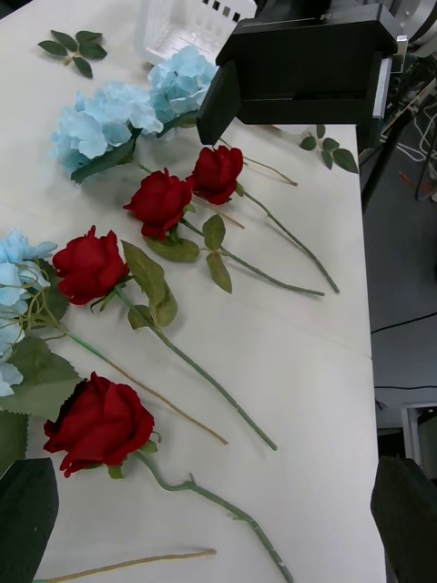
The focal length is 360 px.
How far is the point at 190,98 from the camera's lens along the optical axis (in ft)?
1.540

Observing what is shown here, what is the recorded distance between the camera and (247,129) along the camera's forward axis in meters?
0.698

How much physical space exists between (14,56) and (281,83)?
51.7 centimetres

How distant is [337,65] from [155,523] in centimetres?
38.3

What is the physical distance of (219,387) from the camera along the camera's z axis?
398mm

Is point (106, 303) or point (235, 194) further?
point (235, 194)

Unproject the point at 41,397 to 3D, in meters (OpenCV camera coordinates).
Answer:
(-0.138, 0.083, 0.279)

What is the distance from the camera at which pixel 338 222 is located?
0.657 metres

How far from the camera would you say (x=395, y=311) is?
1.795 meters

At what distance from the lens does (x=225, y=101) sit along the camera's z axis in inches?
9.38

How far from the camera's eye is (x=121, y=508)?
0.310m

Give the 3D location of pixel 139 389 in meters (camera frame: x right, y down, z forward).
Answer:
(-0.079, 0.101, 0.368)

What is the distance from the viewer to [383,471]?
0.097 m

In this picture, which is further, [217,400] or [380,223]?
[380,223]

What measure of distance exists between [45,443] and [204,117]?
27.3 centimetres

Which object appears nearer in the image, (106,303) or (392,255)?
(106,303)

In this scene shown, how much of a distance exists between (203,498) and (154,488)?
0.049 metres

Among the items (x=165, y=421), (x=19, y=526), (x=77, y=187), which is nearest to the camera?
(x=19, y=526)

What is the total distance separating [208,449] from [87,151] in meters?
0.359

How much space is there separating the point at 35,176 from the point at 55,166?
0.111ft

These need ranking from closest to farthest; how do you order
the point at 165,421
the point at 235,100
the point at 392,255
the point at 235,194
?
the point at 235,100 → the point at 165,421 → the point at 235,194 → the point at 392,255

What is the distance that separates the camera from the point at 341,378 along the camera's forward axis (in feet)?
1.566

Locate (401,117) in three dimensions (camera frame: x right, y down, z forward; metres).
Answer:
(0.547, -0.519, 1.048)
